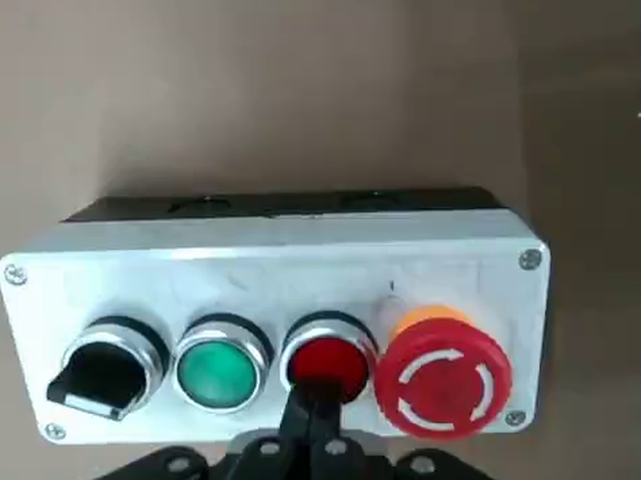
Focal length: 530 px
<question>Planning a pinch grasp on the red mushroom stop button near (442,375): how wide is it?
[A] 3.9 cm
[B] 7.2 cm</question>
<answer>A</answer>
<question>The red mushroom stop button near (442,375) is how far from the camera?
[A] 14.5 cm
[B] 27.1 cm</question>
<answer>A</answer>
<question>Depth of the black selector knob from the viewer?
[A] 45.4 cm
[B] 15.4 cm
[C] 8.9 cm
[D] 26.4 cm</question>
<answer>B</answer>
